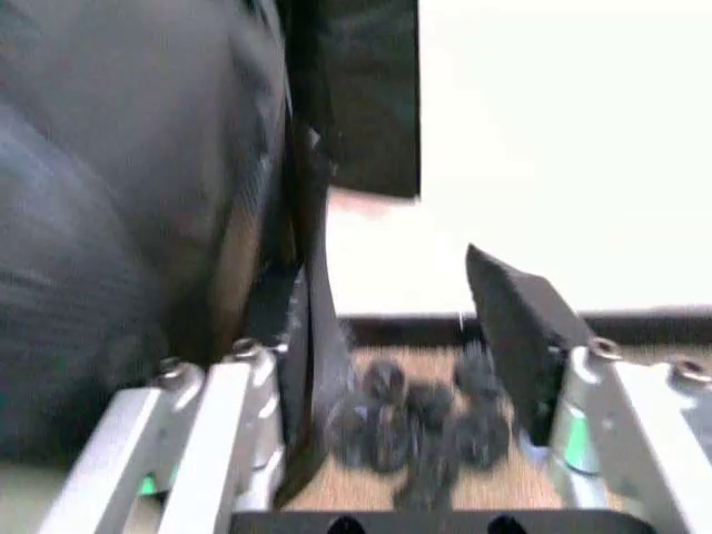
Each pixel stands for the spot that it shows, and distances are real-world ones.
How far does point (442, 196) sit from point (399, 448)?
0.794 ft

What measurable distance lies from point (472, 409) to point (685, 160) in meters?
0.304

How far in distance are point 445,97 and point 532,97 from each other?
8.5 cm

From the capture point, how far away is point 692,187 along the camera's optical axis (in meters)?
0.368

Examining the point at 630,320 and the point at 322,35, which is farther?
the point at 630,320

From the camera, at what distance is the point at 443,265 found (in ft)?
1.544

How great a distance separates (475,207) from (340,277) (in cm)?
19.4

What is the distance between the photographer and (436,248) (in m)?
0.462

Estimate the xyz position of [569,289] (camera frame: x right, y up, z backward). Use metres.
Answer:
(0.272, -0.019, -0.450)

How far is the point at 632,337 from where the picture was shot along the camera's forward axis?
0.468 meters

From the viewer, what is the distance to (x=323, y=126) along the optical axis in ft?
1.237

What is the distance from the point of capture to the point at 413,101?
34.5 centimetres

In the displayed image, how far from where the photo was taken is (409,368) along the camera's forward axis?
0.533 m

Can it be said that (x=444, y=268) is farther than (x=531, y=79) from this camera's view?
Yes

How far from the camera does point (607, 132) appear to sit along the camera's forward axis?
360 mm

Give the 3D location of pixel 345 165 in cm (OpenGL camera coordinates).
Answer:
(-0.8, 8.5, -39.1)

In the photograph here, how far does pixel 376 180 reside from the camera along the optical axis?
1.281ft

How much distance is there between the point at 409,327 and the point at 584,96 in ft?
0.985

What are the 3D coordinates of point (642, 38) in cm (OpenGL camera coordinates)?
(26.0, 15.5, -32.0)

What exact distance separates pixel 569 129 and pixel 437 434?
0.303 m
